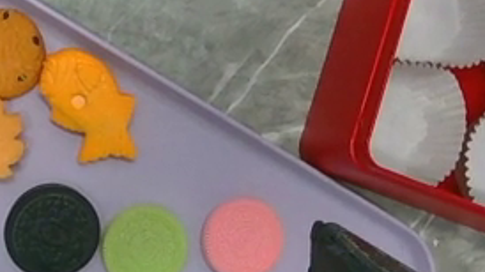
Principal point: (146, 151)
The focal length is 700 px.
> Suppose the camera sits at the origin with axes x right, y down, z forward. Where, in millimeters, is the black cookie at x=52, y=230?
[-45, 38, 333]
